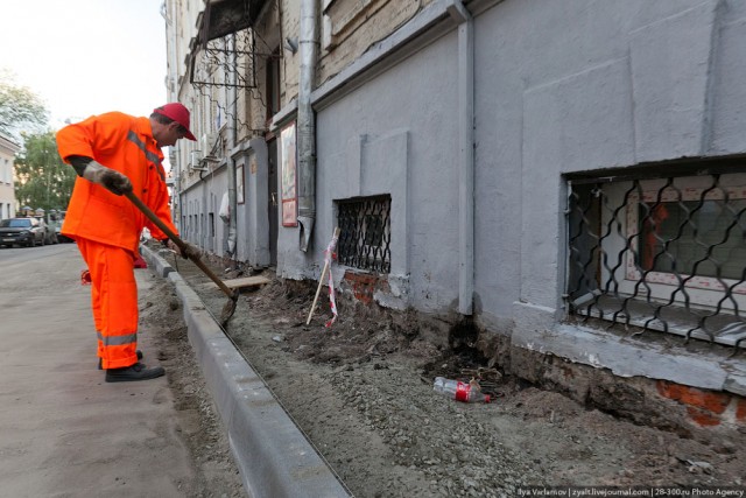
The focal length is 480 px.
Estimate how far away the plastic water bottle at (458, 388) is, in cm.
275.4
